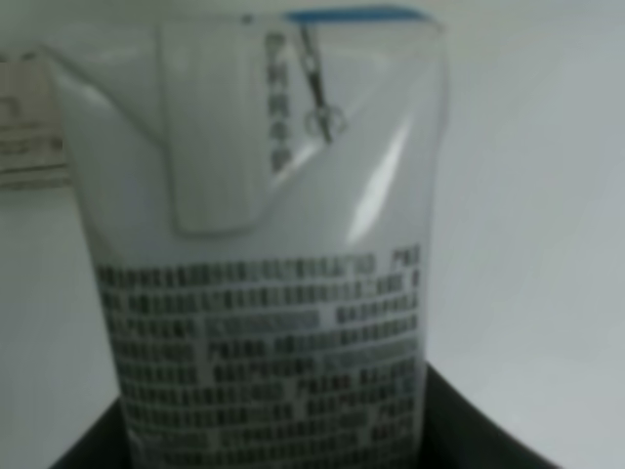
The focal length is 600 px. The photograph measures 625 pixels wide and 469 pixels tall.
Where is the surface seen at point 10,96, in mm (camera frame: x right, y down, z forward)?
(-134, -66, 264)

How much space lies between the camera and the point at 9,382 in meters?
0.325

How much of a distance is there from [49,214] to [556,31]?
284 mm

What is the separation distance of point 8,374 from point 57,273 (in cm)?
6.1

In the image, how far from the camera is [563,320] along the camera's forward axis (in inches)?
12.76

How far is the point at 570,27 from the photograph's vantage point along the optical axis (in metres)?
0.317

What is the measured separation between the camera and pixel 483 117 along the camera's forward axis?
319mm

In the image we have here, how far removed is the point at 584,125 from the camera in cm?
31.9

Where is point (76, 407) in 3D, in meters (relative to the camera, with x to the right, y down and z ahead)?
(-0.130, 0.087, 0.326)

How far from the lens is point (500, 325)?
324 mm

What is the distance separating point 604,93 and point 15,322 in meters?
0.336

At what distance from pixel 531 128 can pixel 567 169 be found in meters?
0.029

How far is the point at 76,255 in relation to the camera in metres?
0.322

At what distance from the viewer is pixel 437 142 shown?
307 mm

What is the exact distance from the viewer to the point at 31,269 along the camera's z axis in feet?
1.059

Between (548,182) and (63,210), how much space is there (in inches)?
10.15

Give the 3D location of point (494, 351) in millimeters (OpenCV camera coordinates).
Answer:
(95, 56, 325)

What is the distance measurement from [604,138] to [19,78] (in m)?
0.288
